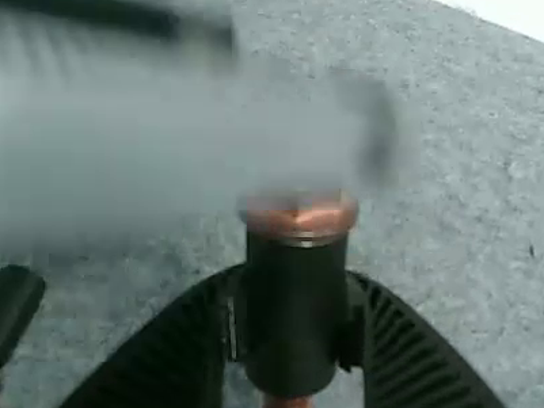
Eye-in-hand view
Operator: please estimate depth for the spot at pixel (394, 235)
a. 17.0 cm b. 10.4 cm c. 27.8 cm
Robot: c.
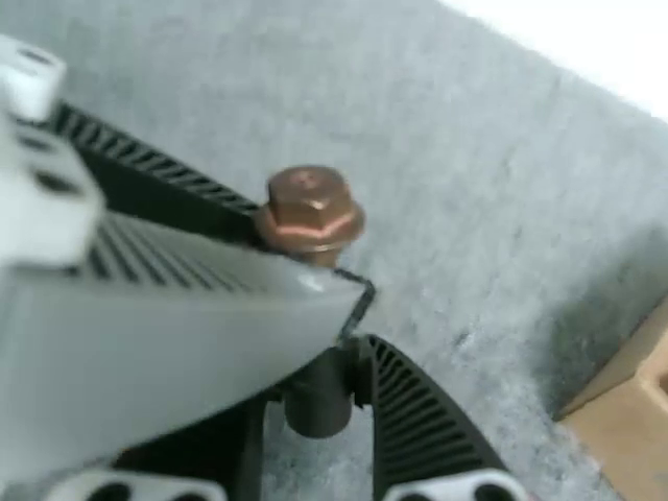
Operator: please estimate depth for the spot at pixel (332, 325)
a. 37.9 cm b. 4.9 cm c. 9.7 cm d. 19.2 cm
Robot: c.
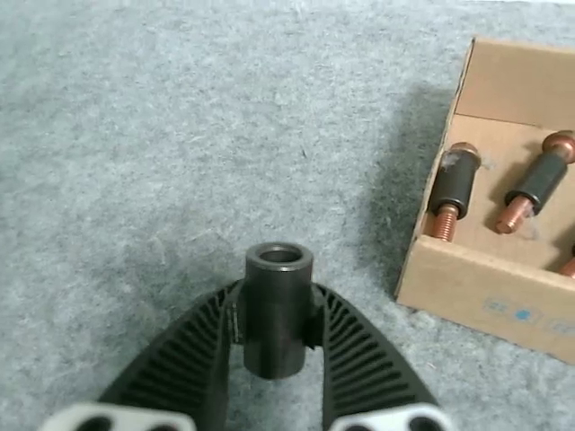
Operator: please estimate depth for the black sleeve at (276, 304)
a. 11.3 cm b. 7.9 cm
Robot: a.
